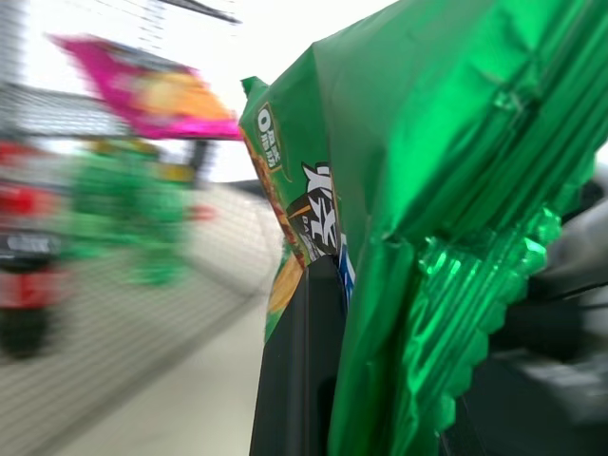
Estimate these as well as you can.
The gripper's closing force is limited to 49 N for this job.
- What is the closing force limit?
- The closing force limit is 49 N.
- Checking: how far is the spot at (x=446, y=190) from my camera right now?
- 60 mm.
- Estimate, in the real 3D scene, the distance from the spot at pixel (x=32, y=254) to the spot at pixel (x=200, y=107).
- 209 mm.
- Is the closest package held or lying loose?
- Held up by the gripper
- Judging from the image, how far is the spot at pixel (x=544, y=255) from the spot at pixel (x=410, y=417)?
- 36 mm.
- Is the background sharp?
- No, the background is blurry.
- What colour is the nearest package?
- Mostly green
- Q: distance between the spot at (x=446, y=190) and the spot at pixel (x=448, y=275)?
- 14 mm.
